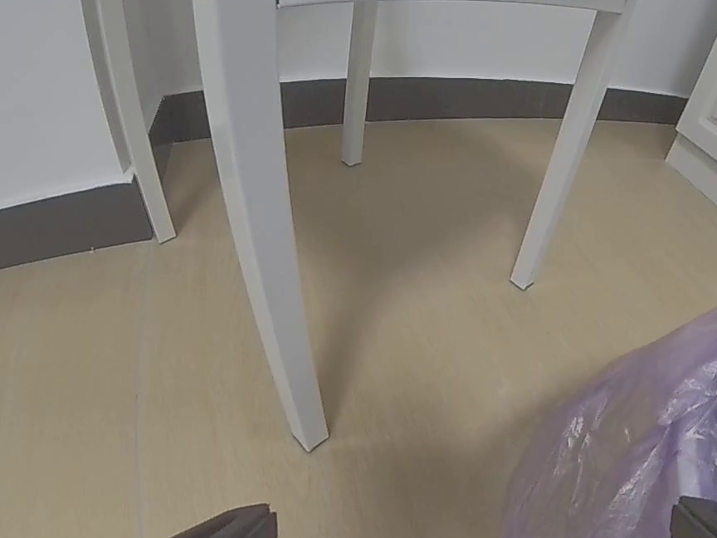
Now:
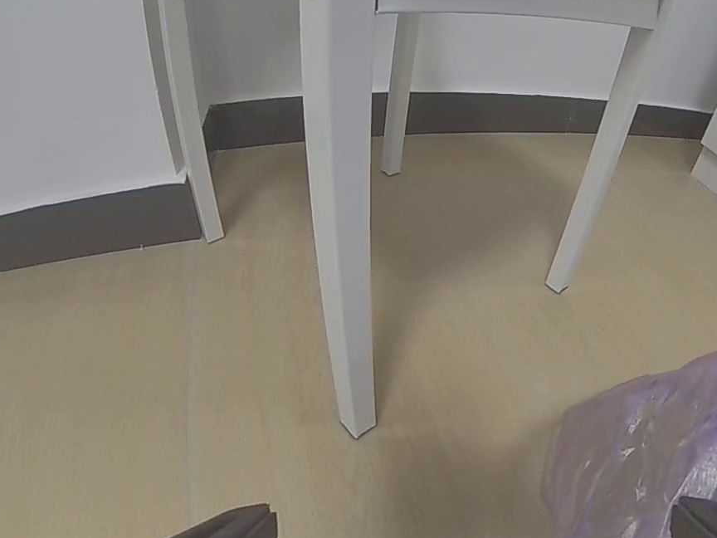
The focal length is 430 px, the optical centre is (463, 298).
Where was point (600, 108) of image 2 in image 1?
[566, 93]
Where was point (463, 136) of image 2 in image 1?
[429, 123]
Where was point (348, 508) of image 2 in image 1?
[301, 525]
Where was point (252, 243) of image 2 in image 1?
[204, 242]
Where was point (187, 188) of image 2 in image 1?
[134, 187]
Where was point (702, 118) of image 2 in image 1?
[677, 103]
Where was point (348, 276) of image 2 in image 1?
[276, 294]
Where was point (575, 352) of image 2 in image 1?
[539, 352]
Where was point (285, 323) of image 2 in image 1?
[236, 328]
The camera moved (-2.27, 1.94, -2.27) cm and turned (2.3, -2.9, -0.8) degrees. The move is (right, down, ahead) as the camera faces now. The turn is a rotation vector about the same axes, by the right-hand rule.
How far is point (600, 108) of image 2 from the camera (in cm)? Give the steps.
Same point in image 1: (566, 93)
Lens distortion: too large to triangulate
Estimated depth ≈ 100.2 cm
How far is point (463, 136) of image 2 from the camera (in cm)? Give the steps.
Same point in image 1: (429, 123)
Lens distortion: too large to triangulate
Estimated depth ≈ 90.4 cm
